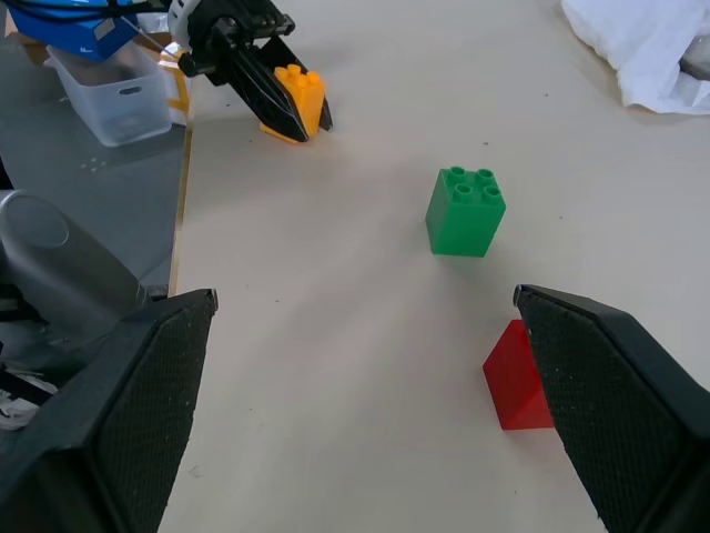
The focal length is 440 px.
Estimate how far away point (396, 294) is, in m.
0.23
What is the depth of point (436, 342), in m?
0.21
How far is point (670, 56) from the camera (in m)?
0.43
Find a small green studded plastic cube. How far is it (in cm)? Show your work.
Position in the image: (467, 205)
Edges: (462, 254), (468, 171)
Apparent size = √((468 - 462)² + (254 - 171)²) = 83 px
True size ≈ 4.7 cm
Distance = focal length · true size / apparent size = 440 · 4.7 / 83 = 24.9 cm
